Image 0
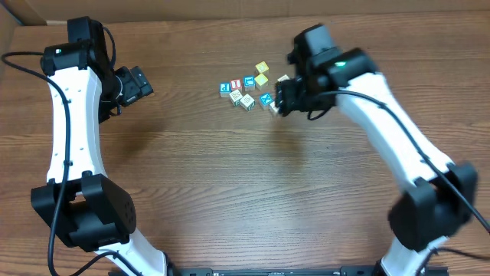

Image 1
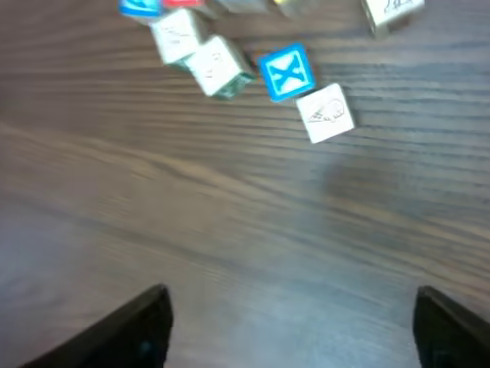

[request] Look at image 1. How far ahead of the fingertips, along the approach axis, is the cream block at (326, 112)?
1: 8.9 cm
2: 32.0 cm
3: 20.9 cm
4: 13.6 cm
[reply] 4
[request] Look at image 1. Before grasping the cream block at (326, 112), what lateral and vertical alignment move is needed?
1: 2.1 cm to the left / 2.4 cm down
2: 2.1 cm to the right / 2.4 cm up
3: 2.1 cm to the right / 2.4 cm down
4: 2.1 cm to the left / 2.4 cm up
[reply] 2
